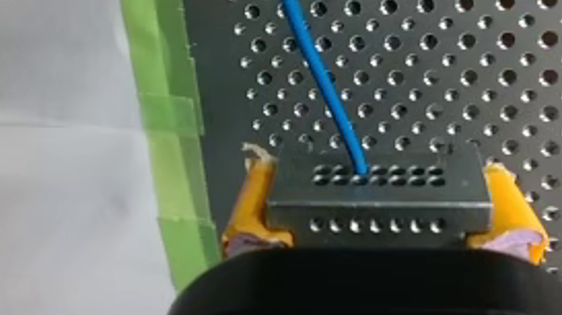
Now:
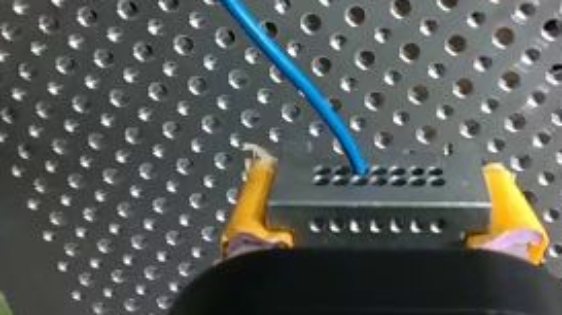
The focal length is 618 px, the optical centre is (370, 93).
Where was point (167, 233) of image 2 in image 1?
hidden
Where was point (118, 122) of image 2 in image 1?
[355, 98]
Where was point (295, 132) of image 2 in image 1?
[509, 130]
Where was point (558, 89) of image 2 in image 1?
out of view
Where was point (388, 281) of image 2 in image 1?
on the gripper
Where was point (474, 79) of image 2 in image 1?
out of view
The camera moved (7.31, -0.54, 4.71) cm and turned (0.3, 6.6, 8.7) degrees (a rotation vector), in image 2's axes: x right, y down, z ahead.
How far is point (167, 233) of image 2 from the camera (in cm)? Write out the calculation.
Same point in image 1: hidden, so can't triangulate
Depth ~ 32.3 cm
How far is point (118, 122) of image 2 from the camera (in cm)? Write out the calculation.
Same point in image 1: (355, 98)
Lens distortion: small
Corrected for the turn = (355, 98) rotated by (-0.3, -6.6, -8.7) degrees = (285, 109)
Shift in x = 285 - 118 = 167 px
Pixels from centre = 285 - 370 = -85 px
Depth = (focal length * move right - pixels from centre * move ahead) / shift = (618 * 7.31 - (-85) * 4.71) / 167 = (4517.58 - (-400.35)) / 167 = 4917.93 / 167 = 29.4 cm
